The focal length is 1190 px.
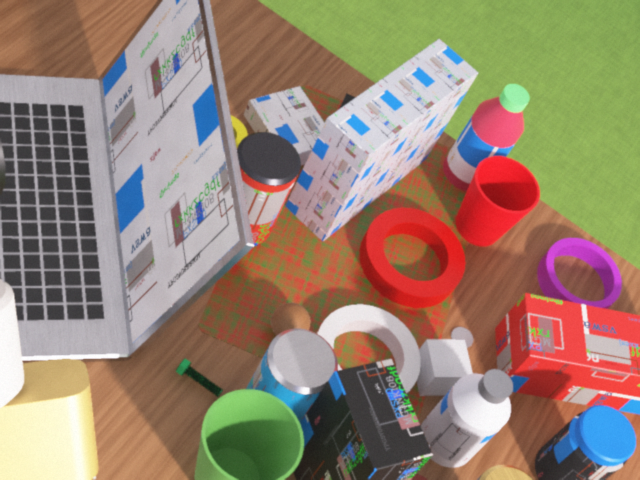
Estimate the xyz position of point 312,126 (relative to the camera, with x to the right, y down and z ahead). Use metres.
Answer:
(-0.008, -0.128, 1.350)

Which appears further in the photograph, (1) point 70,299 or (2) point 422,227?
(2) point 422,227

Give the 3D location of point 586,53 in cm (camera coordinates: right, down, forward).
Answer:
(58.3, -40.8, 261.2)

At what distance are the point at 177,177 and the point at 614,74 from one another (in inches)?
66.59

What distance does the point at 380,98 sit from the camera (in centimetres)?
122.2

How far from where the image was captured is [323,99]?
4.646 feet

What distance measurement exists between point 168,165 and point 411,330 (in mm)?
320

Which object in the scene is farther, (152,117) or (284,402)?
(152,117)

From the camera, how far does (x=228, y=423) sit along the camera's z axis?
1096 mm

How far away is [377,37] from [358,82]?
102.4cm

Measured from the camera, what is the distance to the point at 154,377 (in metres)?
1.153

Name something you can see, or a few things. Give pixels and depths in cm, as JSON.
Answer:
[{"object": "coin", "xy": [462, 335], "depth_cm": 128.5}]

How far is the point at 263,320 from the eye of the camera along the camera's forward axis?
1223 millimetres

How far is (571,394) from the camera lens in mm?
1266

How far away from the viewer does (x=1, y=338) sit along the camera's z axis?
55.4cm

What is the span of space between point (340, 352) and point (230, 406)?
0.622ft

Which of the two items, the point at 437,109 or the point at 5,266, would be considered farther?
the point at 437,109

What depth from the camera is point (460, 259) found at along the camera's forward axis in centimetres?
131.2
